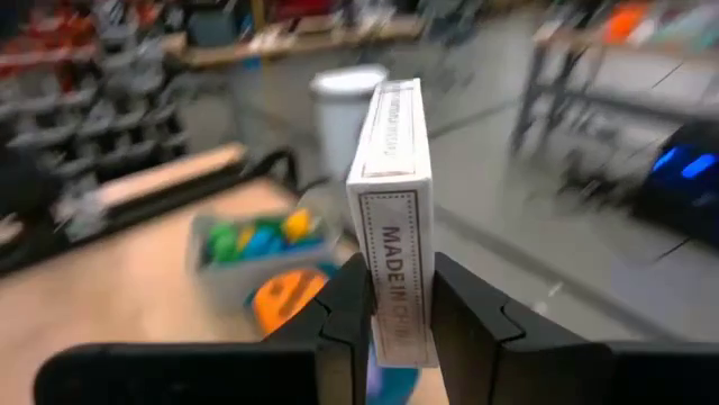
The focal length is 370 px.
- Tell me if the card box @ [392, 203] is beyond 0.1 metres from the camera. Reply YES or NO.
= NO
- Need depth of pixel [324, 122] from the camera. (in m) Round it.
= 2.2
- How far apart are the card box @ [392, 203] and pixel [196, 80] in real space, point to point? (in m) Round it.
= 4.4
